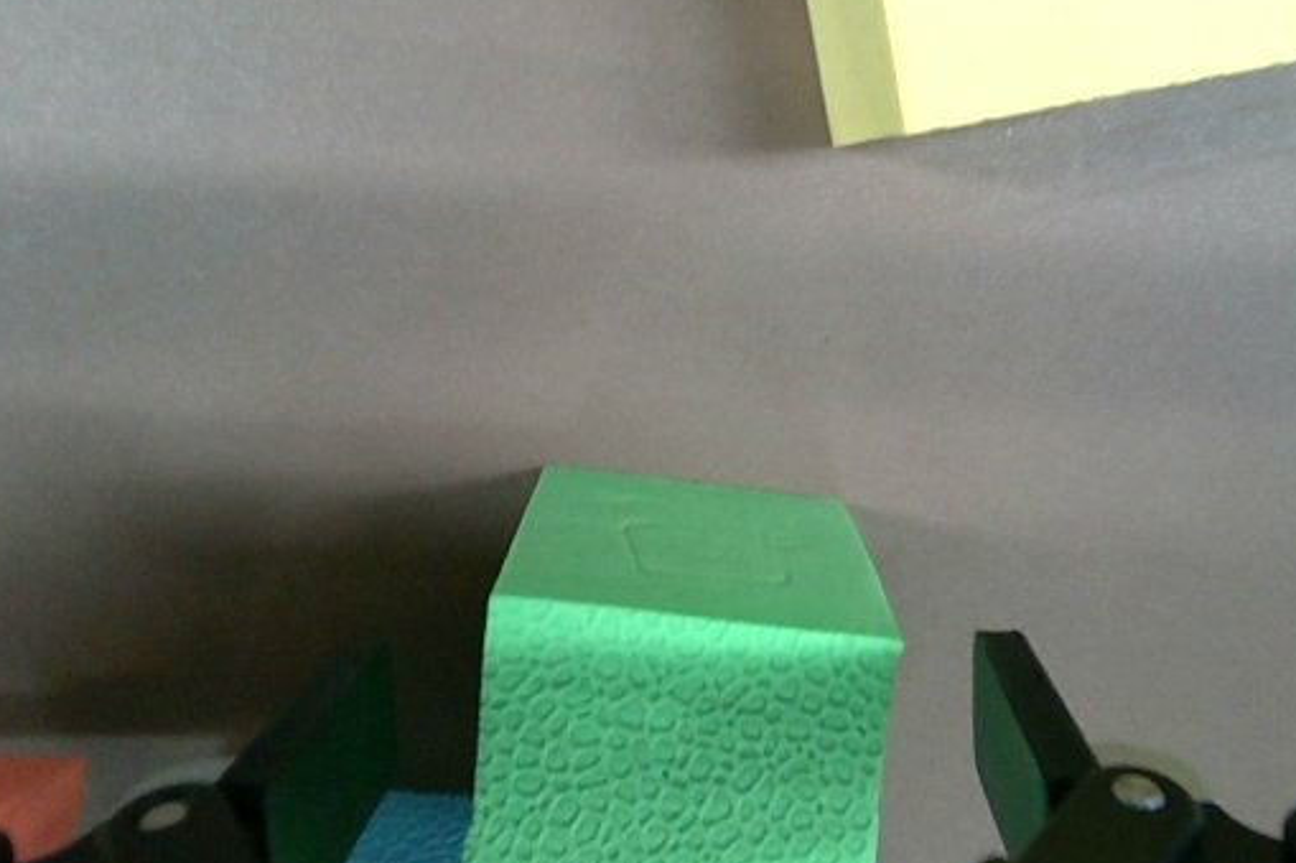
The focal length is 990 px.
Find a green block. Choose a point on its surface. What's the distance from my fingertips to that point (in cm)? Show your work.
Where the fingertips would meet: at (684, 653), depth ~ 16.4 cm
Green block: at (696, 645), depth ~ 13.5 cm
Forward = object depth - fingertip depth = 13.5 - 16.4 = -2.9 cm
Right of the fingertips ~ 0.4 cm
Down from the fingertips ~ -1.2 cm
Distance = sqrt(forward**2 + right**2 + down**2) = sqrt((-2.9)**2 + 0.4**2 + (-1.2)**2) = 3.2 cm
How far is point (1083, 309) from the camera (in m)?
0.198
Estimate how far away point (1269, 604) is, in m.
0.209
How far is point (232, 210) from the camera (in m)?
0.184
